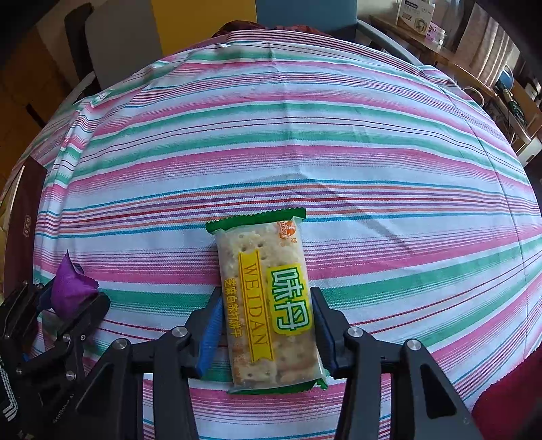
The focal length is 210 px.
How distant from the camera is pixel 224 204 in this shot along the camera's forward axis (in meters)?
0.146

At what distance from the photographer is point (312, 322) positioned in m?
0.097

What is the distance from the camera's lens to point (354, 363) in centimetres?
6.1

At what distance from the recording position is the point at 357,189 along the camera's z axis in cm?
14.7

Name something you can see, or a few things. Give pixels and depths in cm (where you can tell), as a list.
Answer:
- purple packet (69,284)
- cracker packet (261,250): 11.2 cm

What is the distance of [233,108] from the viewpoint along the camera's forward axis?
183mm

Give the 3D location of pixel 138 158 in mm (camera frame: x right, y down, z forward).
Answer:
(-127, -77, 167)

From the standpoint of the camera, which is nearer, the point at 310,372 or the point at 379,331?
the point at 310,372

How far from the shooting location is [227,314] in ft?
0.340

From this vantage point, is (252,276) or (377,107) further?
(377,107)

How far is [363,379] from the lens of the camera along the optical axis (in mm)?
50

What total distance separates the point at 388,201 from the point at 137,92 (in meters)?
0.354

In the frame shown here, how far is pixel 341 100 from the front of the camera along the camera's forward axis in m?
0.185

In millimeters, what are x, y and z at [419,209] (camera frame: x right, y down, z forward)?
(127, -23, 139)

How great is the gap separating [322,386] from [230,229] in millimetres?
108

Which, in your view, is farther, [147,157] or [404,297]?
[147,157]

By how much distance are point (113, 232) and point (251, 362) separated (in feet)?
0.481

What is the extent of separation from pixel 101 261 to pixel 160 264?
63mm
